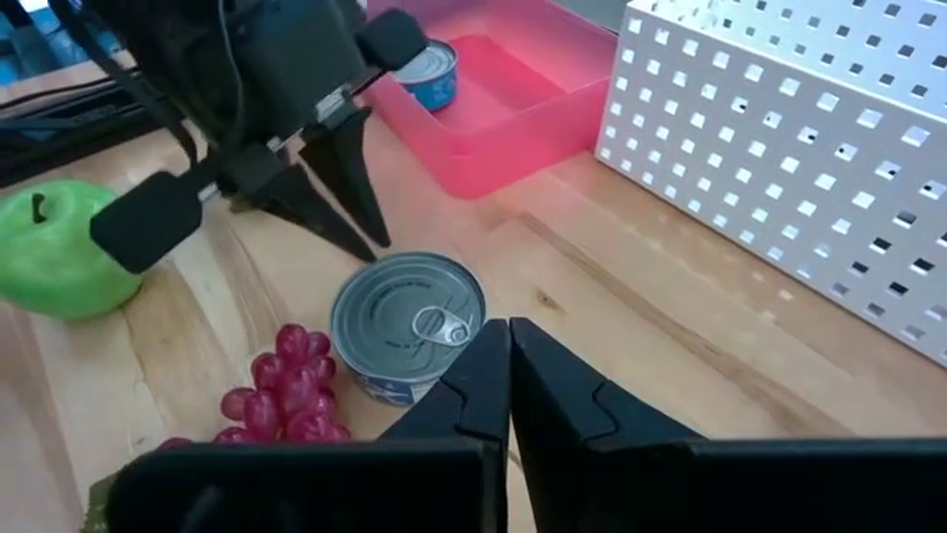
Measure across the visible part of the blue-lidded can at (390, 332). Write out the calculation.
Physical size ~ 8.4 cm
Edges: (354, 374), (453, 261)
Apparent size = sqrt((453 - 354)**2 + (374 - 261)**2) = 150 px
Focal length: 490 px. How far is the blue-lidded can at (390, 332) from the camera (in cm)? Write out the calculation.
Depth = focal length * physical size / apparent size = 490 * 8.4 / 150 = 27.4 cm
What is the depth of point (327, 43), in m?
0.177
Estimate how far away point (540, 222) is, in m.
0.350
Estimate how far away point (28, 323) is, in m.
0.302
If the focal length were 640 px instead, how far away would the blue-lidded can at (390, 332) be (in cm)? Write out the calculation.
Depth = focal length * physical size / apparent size = 640 * 8.4 / 150 = 35.8 cm
